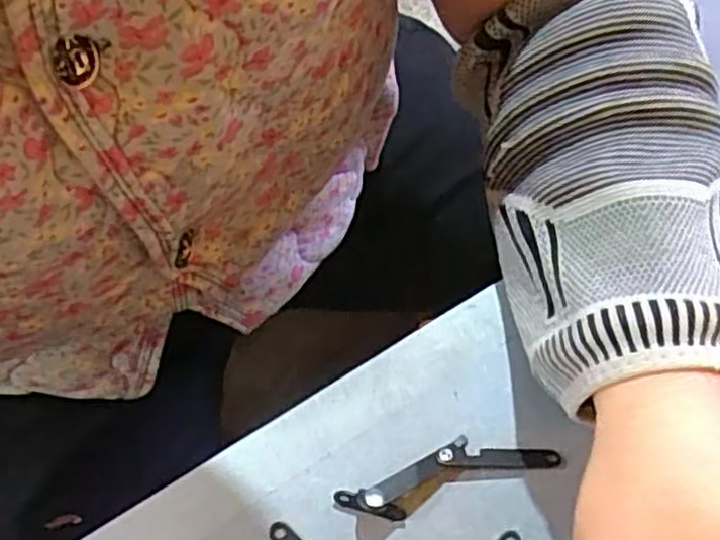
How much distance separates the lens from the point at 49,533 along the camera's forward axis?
41.9 centimetres

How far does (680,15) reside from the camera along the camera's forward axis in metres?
0.309

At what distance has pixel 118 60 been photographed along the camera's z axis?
248mm

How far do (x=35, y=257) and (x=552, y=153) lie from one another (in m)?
0.201

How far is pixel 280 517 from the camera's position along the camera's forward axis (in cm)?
29.9

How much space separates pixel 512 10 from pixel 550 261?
0.115 meters

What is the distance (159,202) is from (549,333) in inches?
6.17

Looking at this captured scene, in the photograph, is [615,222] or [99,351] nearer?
[615,222]

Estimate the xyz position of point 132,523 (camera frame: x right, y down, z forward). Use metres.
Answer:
(-0.091, 0.101, 0.295)

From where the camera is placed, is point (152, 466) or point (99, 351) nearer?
point (99, 351)

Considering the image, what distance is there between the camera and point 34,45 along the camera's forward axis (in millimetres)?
230

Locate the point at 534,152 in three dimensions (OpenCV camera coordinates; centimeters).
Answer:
(7.0, -4.7, 30.6)

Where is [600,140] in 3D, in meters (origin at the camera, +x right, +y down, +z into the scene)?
(0.090, -0.048, 0.286)

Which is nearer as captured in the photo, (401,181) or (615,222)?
(615,222)

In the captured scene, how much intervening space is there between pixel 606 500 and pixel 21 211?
21.1 centimetres

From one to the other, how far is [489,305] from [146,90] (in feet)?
0.565

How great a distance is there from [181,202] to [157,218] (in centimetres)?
1.1

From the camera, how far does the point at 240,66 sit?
26.3cm

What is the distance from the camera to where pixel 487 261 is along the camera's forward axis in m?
0.513

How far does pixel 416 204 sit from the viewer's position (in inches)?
21.11

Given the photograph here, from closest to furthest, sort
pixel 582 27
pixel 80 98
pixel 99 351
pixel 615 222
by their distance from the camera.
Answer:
pixel 80 98
pixel 615 222
pixel 582 27
pixel 99 351

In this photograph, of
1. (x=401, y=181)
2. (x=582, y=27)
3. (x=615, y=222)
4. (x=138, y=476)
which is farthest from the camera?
(x=401, y=181)

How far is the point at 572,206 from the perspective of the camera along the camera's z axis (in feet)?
0.939
